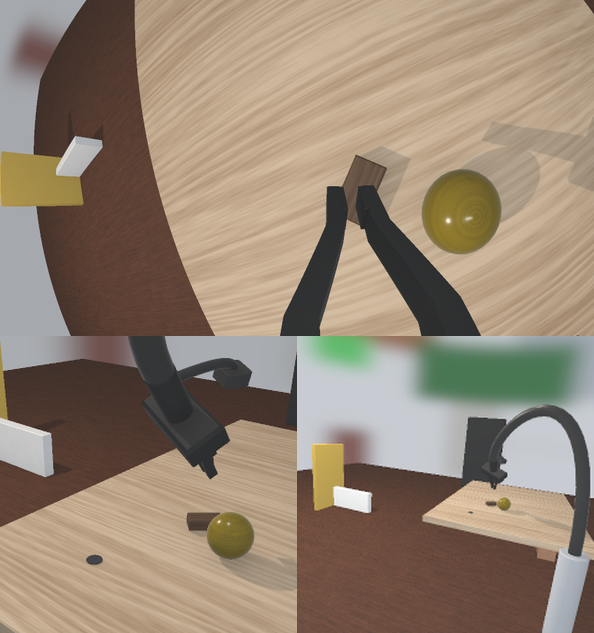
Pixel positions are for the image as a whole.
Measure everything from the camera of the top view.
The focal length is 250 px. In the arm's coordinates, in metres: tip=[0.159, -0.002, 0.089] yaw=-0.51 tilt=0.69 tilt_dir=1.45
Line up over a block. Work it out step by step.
Block: at (361, 177)
Spot straight below the gripper: (361, 192)
Error right in the picture: about -0.001 m
Error up in the picture: about 0.013 m
Picture right, in the arm's axes = (cos(yaw), sin(yaw)) = (cos(-0.51), sin(-0.51)) = (0.873, -0.488)
Picture up, in the arm's axes = (-sin(yaw), cos(yaw)) = (0.488, 0.873)
Move = error right * picture right + error up * picture up = -0.001 * (0.873, -0.488) + 0.013 * (0.488, 0.873) = (0.005, 0.012) m
New position = tip + move = (0.159, -0.002) + (0.005, 0.012) = (0.164, 0.010) m
Distance to move = sqrt(0.005^2 + 0.012^2) = 0.013 m
Lined up to begin with (within 0.02 m)? 0.013 < 0.02, so yes
